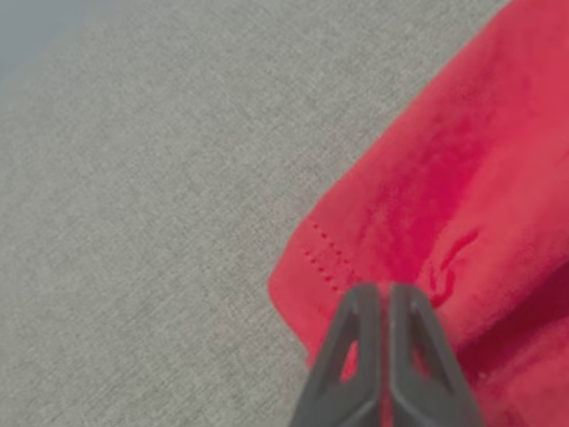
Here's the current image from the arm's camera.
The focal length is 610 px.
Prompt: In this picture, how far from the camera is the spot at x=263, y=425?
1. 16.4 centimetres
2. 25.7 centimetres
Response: 1

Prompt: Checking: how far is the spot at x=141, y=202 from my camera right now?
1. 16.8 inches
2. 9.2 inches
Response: 2

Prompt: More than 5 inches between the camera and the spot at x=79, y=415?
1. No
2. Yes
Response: 2

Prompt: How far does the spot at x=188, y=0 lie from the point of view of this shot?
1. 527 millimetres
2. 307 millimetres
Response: 2

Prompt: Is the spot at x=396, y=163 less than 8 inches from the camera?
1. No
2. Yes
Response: 2

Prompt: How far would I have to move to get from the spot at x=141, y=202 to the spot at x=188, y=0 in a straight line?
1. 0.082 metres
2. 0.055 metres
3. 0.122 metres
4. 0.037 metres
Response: 3

